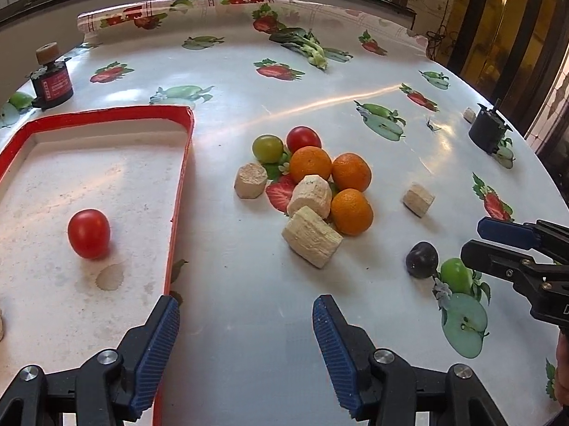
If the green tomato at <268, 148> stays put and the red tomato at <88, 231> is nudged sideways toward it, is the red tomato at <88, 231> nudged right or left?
right
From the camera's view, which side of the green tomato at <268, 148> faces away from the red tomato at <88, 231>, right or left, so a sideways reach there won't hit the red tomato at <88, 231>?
right
